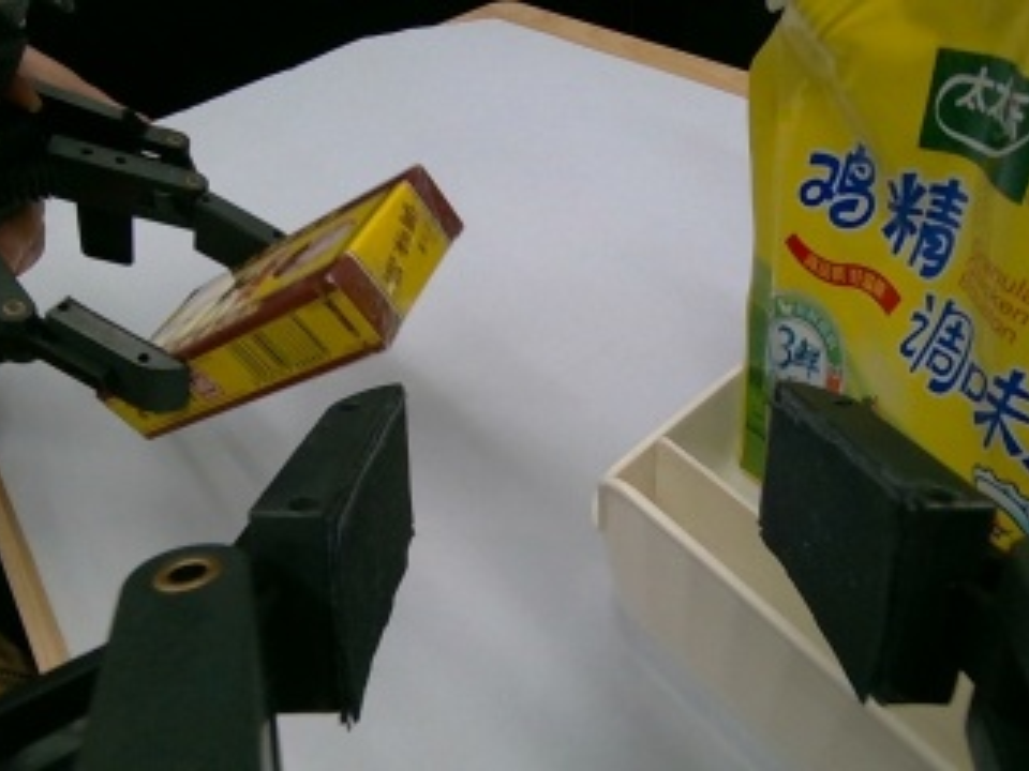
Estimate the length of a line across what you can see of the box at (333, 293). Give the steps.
Actual span ~ 12.3 cm
Edges: (122, 416), (459, 221)
Apparent span = sqrt((459 - 122)**2 + (416 - 221)**2) = 389 px
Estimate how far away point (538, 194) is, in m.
0.441
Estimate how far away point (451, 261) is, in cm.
40.0
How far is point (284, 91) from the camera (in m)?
0.583
